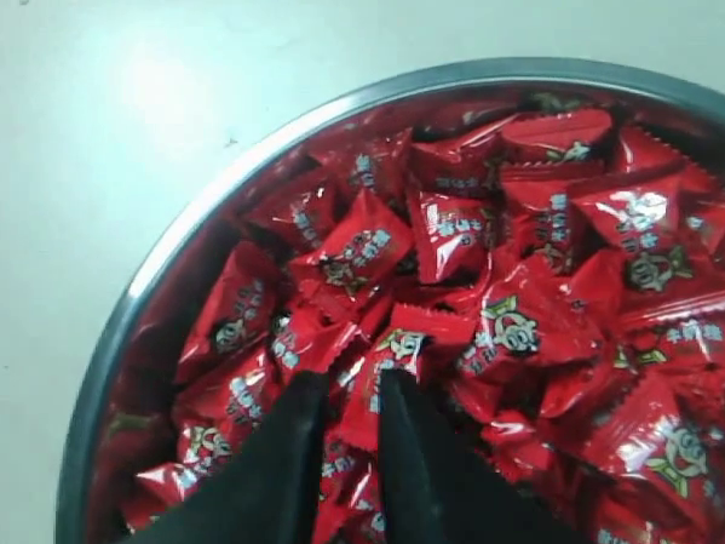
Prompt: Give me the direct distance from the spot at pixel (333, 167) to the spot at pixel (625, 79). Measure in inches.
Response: 3 inches

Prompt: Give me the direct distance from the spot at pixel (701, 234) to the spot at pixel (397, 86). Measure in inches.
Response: 4 inches

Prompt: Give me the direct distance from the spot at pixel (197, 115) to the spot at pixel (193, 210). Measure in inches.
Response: 3 inches

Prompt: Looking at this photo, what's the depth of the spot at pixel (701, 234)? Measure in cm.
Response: 16 centimetres

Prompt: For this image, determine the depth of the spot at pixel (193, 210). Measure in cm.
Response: 18 centimetres

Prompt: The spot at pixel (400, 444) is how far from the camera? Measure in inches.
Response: 4 inches

